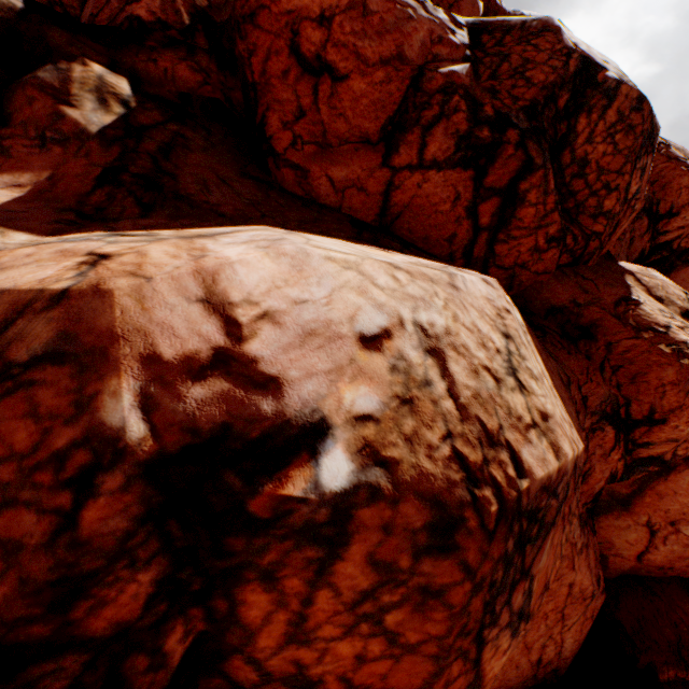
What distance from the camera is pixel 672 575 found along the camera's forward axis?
1705cm

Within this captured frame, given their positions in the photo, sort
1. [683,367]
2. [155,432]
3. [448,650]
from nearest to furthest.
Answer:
[155,432]
[448,650]
[683,367]

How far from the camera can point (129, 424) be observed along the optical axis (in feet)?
9.46

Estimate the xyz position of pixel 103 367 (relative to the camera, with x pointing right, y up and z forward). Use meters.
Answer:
(-2.14, -0.21, 3.06)

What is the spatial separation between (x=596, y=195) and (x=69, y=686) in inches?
671

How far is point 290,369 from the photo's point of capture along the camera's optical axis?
12.3 feet

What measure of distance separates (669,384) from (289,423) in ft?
46.0

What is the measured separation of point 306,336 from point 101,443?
2192 mm

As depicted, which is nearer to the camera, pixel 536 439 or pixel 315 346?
pixel 315 346

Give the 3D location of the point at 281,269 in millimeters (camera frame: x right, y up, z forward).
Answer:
(-846, 1004, 4625)

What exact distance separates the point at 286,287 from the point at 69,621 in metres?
3.71

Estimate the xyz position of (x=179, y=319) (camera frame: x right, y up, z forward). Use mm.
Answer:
(-1705, 261, 3555)

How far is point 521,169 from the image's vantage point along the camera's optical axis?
10484mm

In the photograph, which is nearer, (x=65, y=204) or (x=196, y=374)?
(x=196, y=374)

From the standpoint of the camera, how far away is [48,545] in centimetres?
262

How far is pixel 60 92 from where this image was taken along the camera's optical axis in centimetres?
830

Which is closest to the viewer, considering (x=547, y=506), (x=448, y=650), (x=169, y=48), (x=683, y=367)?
(x=448, y=650)

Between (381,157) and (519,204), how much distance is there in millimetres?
4685

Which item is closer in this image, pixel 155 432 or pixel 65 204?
pixel 155 432

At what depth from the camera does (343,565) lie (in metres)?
3.45

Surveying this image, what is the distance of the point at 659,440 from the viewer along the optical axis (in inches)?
485

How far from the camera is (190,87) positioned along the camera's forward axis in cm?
1092

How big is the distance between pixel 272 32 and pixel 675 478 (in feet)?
73.5
